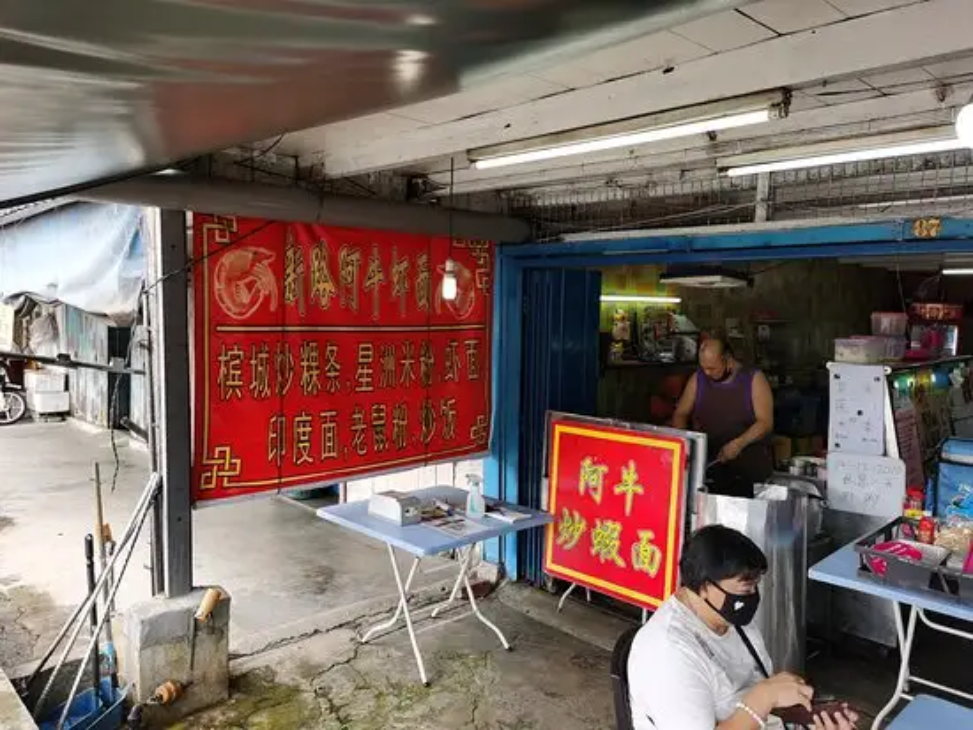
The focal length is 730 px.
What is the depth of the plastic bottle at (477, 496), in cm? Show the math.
Edges: (476, 473), (476, 518)
True span ~ 30.3 cm
Span in pixels = 518 - 473 = 45 px
Depth = focal length * true span / span in pixels = 730 * 30.3 / 45 = 491.5 cm
